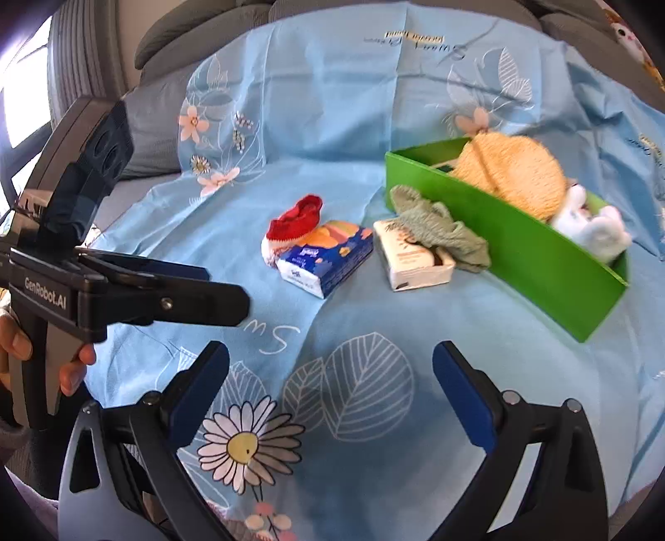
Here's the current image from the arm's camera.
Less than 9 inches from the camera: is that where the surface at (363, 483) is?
Yes

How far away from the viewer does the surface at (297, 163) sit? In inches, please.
18.1 inches

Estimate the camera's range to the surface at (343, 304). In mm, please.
198 millimeters

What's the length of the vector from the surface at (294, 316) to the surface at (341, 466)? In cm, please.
11.7 centimeters

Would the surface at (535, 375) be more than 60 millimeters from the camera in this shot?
Yes

